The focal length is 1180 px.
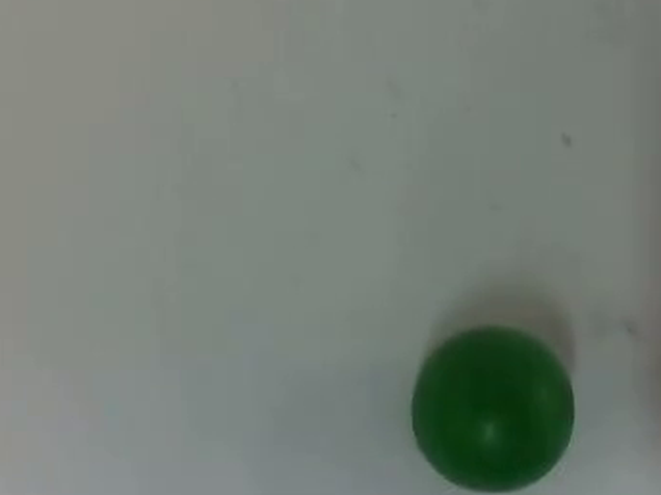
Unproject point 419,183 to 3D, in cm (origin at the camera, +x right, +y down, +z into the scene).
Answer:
(2.5, -1.8, 33.8)

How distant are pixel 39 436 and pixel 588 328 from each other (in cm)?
15.8

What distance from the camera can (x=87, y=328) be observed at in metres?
0.311

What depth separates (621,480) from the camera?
344 mm

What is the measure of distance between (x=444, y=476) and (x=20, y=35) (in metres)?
0.158

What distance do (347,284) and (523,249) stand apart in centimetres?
5.4

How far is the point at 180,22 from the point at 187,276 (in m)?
0.068

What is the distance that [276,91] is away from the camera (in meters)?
0.330

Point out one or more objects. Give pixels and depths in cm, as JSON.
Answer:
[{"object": "ball", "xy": [494, 407], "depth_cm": 29.4}]

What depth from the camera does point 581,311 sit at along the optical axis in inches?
13.62

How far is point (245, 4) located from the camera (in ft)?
1.085

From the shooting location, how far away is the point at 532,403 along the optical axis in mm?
295

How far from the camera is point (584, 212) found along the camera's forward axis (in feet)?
1.146

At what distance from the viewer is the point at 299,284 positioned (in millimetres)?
326

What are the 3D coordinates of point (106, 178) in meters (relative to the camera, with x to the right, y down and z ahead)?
(-0.058, -0.018, 0.316)
